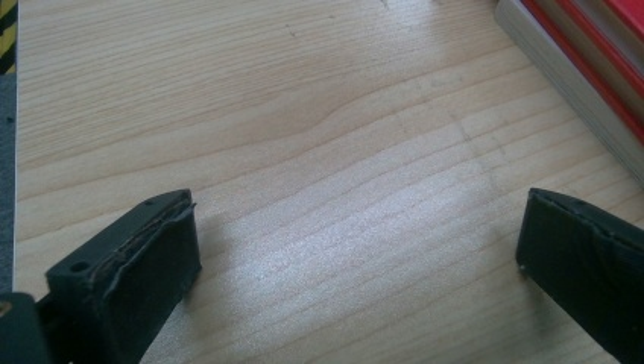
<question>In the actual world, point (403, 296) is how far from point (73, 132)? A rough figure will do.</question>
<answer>124 millimetres.</answer>
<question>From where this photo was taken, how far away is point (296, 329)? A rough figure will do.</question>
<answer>90 millimetres.</answer>
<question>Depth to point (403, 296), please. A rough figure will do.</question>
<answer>93 millimetres.</answer>
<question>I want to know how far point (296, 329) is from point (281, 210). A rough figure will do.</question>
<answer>35 millimetres.</answer>
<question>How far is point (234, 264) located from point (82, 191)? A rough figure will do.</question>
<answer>58 millimetres.</answer>
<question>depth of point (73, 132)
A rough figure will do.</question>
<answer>116 millimetres.</answer>
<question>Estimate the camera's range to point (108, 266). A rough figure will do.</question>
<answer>56 millimetres.</answer>
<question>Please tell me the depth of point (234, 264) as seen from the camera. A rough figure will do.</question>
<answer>98 millimetres.</answer>
